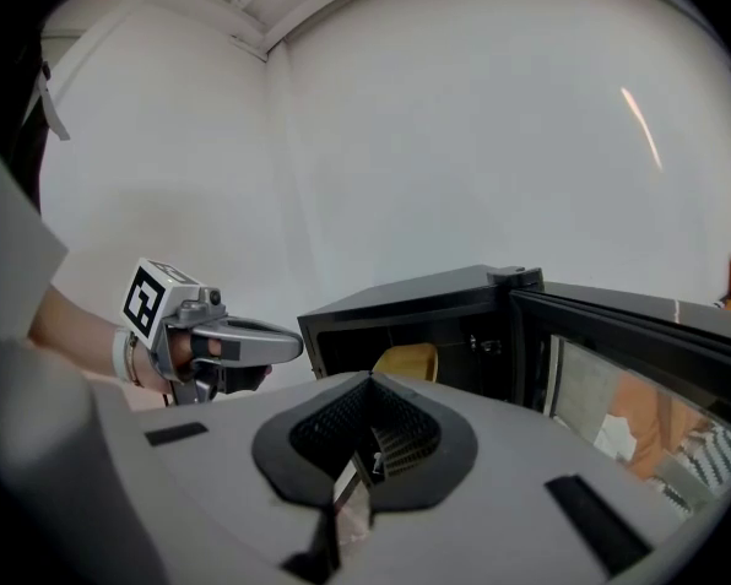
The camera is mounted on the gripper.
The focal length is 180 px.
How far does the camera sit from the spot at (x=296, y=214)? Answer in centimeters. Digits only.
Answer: 73.1
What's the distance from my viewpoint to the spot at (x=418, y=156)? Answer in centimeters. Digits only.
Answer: 50.9
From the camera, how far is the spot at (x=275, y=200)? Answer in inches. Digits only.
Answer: 29.2
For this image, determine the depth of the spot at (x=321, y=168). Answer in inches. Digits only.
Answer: 25.6
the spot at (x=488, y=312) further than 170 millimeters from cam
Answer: Yes
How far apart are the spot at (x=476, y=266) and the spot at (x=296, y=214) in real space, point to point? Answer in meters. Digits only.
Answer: 0.712
